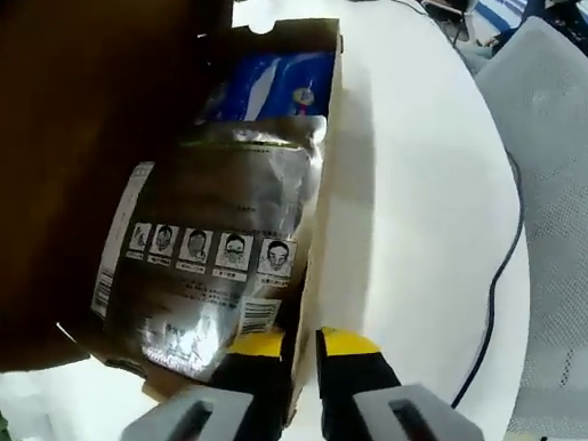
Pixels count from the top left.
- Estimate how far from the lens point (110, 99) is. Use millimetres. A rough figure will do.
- 119mm
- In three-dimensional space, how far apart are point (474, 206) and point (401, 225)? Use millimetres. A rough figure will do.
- 74mm
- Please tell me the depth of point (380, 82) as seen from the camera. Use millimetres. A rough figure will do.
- 236mm
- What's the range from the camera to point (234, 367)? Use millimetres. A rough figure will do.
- 72mm
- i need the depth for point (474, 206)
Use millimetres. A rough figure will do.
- 163mm
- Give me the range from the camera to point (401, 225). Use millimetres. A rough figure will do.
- 169mm
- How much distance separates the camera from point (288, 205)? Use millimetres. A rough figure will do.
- 120mm
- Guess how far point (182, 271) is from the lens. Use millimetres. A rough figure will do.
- 110mm
